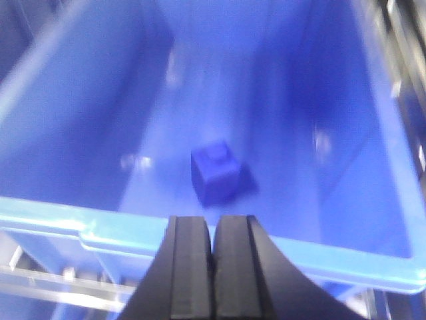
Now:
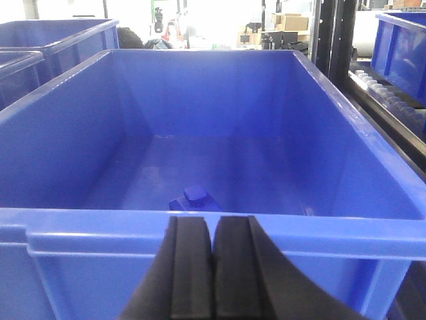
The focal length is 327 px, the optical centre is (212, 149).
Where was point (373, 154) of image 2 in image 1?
[390, 165]
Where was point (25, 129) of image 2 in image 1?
[54, 76]
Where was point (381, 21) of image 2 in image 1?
out of view
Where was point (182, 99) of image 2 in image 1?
[209, 7]
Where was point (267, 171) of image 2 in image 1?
[288, 105]
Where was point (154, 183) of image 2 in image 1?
[175, 108]
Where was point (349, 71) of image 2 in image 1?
out of view
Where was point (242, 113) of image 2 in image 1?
[272, 29]
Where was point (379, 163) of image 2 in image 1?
[392, 177]
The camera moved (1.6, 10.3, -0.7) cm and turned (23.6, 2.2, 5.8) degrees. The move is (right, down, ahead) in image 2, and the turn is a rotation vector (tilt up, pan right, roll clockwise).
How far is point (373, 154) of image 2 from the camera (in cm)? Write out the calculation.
Same point in image 1: (390, 165)
Lens distortion: small
Without the rotation = (390, 165) rotated by (-23.6, -2.2, -5.8) degrees = (399, 289)
Shift in y = 289 - 154 = 135 px
Pixels from centre = 289 - 149 = 140 px
Depth = (focal length * move down - pixels from centre * move ahead) / shift = (327 * 10.3 - 140 * (-0.7)) / 135 = (3368.1 - (-98)) / 135 = 3466.1 / 135 = 25.7 cm
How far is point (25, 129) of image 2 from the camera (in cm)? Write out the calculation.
Same point in image 1: (54, 76)
Lens distortion: small
Without the rotation = (54, 76) rotated by (-23.6, -2.2, -5.8) degrees = (38, 230)
Shift in y = 230 - 129 = 101 px
Pixels from centre = 230 - 149 = 81 px
Depth = (focal length * move down - pixels from centre * move ahead) / shift = (327 * 10.3 - 81 * (-0.7)) / 101 = (3368.1 - (-56.7)) / 101 = 3424.8 / 101 = 33.9 cm
